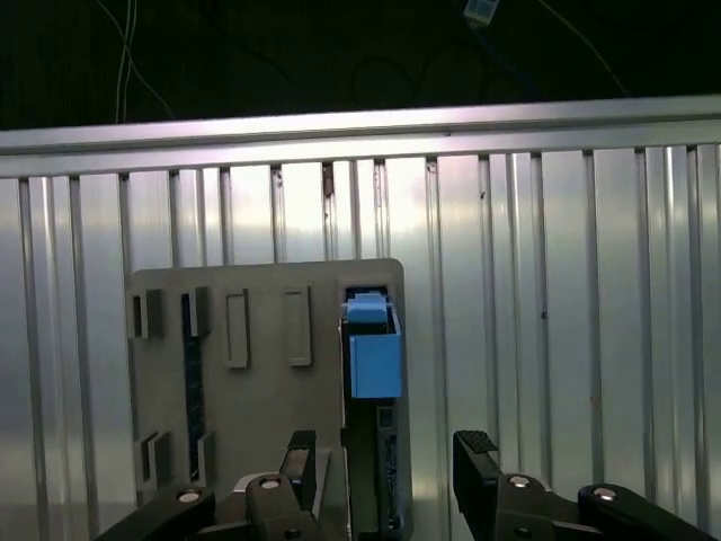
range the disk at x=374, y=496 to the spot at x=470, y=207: 227 mm
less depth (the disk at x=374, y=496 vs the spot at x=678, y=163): the disk at x=374, y=496
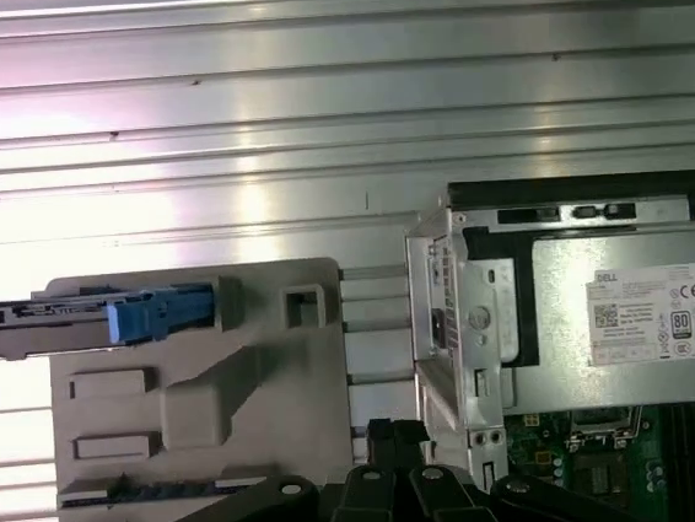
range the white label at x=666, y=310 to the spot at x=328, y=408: 235 mm
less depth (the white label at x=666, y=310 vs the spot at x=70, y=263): the white label at x=666, y=310
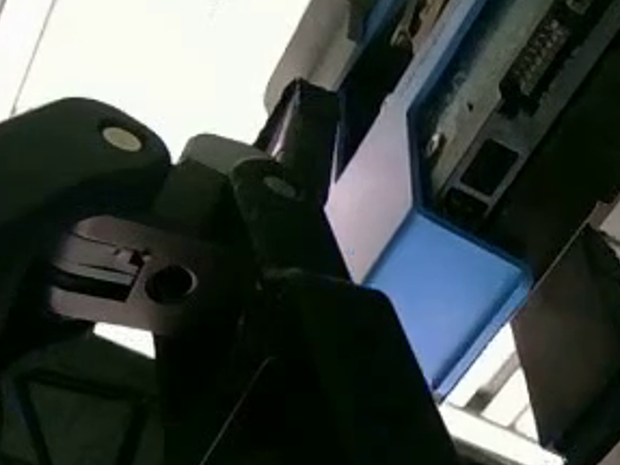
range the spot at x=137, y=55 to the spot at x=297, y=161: 171 mm
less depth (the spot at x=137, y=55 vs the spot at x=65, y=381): the spot at x=137, y=55
